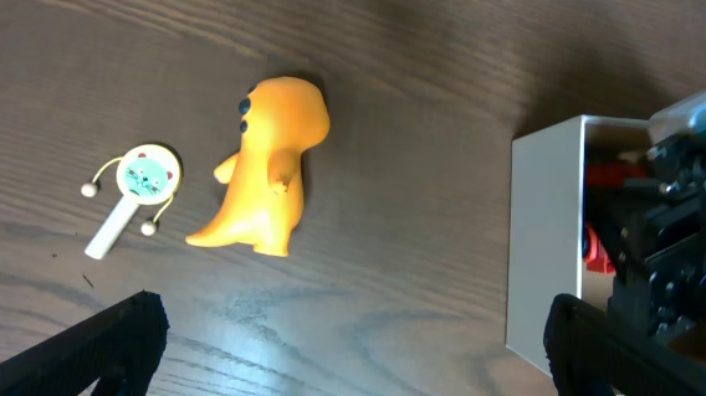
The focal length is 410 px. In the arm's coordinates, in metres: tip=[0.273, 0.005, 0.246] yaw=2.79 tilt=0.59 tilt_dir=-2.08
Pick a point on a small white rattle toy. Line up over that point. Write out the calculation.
Small white rattle toy: pixel (149, 168)
Where the gripper would land: (317, 250)
Gap right in the picture: about -0.141 m
Gap up in the picture: about 0.068 m
Picture right, in the arm's axes = (cos(yaw), sin(yaw)) = (cos(2.79), sin(2.79)) = (-0.939, 0.344)
Picture up, in the arm's axes = (-sin(yaw), cos(yaw)) = (-0.344, -0.939)
Move = gap right * picture right + gap up * picture up = -0.141 * (-0.939, 0.344) + 0.068 * (-0.344, -0.939) = (0.109, -0.112) m
Target = tip + move = (0.273, 0.005) + (0.109, -0.112) = (0.382, -0.107) m
Length of the move = sqrt(0.109^2 + (-0.112)^2) = 0.156 m
Already lined up (within 0.02 m)? 0.156 >= 0.02, so no
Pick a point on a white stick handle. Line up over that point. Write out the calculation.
White stick handle: pixel (121, 215)
Where the gripper would land: (317, 250)
Gap right in the picture: about -0.160 m
Gap up in the picture: about 0.027 m
Picture right, in the arm's axes = (cos(yaw), sin(yaw)) = (cos(2.79), sin(2.79)) = (-0.939, 0.344)
Picture up, in the arm's axes = (-sin(yaw), cos(yaw)) = (-0.344, -0.939)
Move = gap right * picture right + gap up * picture up = -0.160 * (-0.939, 0.344) + 0.027 * (-0.344, -0.939) = (0.141, -0.080) m
Target = tip + move = (0.273, 0.005) + (0.141, -0.080) = (0.414, -0.075) m
Length of the move = sqrt(0.141^2 + (-0.080)^2) = 0.162 m
Already lined up (within 0.02 m)? 0.162 >= 0.02, so no
